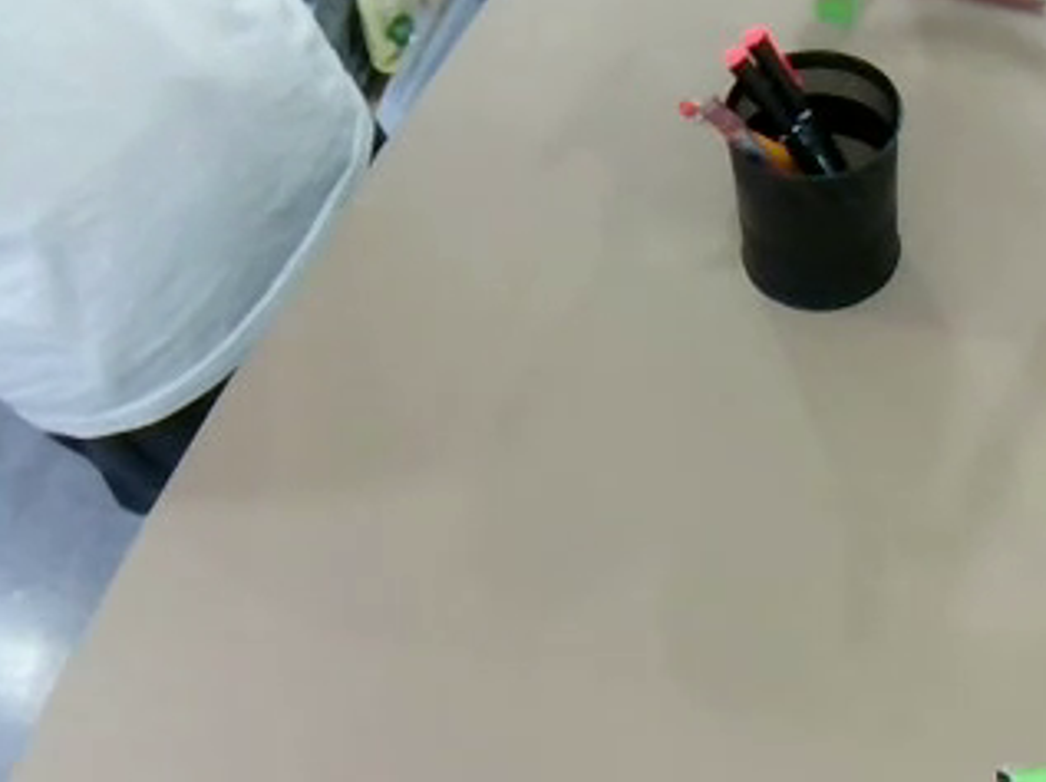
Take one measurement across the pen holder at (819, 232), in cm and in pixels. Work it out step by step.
Actual span ≈ 7.3 cm
Edge pixels: (737, 179), (895, 179)
Apparent span = 895 - 737 = 158 px
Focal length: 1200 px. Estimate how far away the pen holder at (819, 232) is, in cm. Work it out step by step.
Depth = focal length × actual span / apparent span = 1200 × 7.3 / 158 = 55.4 cm
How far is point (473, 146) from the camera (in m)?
0.69
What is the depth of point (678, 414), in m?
0.58
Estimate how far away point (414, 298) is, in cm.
63.7
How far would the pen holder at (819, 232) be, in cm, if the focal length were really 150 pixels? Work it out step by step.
Depth = focal length × actual span / apparent span = 150 × 7.3 / 158 = 6.9 cm
